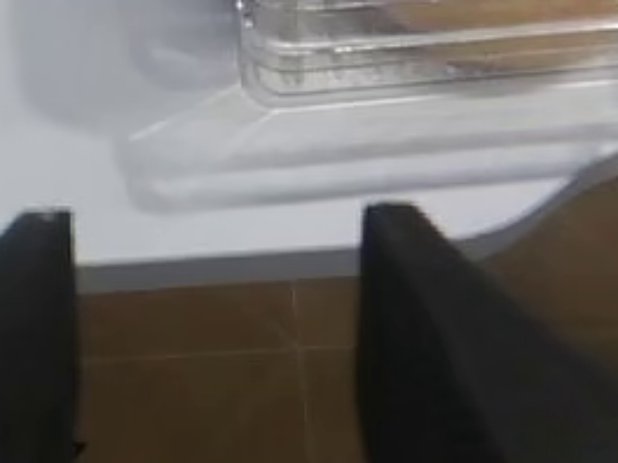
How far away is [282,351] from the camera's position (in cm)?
113.0

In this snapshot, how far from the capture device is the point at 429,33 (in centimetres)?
27.9

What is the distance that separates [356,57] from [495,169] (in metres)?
0.05

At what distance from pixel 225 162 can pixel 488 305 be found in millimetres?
206

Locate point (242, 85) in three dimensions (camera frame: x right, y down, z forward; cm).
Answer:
(-1.8, -4.0, 31.1)

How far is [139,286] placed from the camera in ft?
0.96

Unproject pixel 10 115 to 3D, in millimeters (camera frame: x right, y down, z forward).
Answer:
(-79, -30, 299)

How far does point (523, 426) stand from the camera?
3.11 inches

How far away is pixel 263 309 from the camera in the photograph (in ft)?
3.76

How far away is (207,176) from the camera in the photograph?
0.30m

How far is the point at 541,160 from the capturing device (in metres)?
0.31

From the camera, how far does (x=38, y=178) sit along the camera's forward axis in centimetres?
29.2

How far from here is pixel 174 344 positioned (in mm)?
1123

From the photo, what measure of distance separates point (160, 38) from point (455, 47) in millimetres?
84

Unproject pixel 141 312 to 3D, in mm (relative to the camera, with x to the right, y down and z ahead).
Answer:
(-163, 79, 1130)

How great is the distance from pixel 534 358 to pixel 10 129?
0.23 m

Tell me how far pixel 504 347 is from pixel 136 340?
1050 mm
